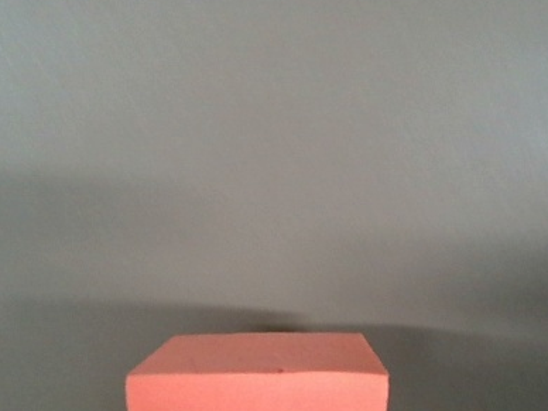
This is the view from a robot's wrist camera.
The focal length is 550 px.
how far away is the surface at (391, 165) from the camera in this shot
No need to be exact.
22 cm

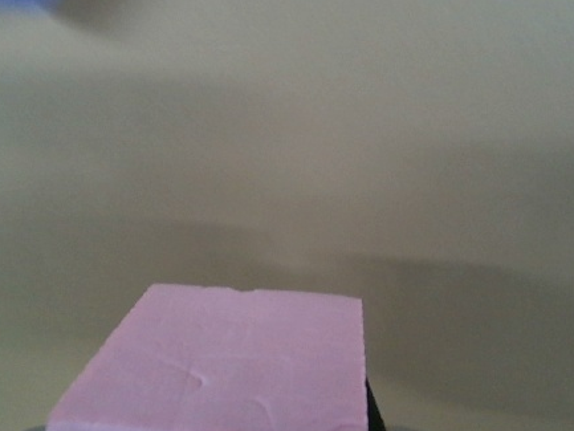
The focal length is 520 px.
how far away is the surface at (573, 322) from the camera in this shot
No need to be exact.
23 cm

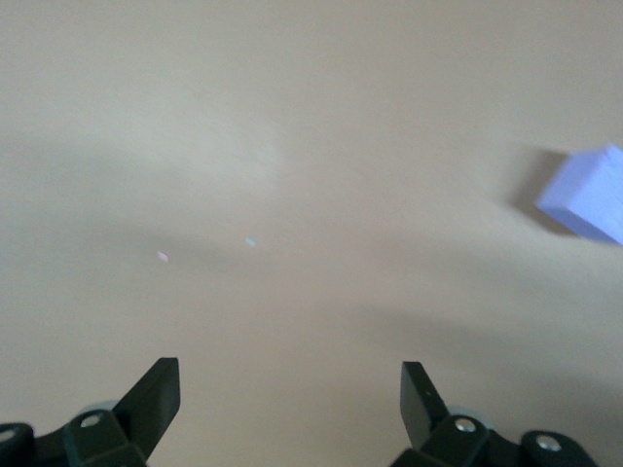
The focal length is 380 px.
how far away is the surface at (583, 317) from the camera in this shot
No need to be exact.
38 cm

